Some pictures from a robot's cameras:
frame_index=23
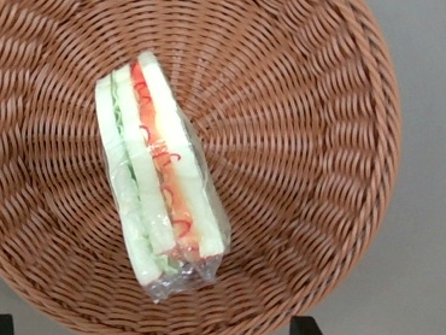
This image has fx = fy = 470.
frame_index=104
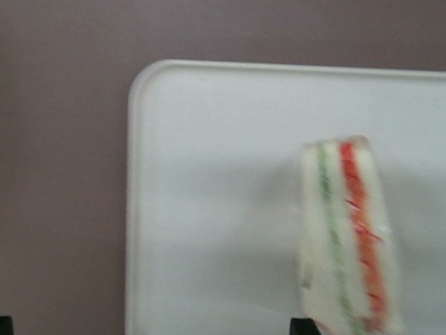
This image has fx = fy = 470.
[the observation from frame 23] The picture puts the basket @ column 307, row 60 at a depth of 0.334 metres.
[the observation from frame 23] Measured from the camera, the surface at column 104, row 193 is 0.336 metres away.
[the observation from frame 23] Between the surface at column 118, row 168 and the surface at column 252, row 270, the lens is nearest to the surface at column 118, row 168.
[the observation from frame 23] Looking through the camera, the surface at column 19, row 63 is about 0.311 metres away.
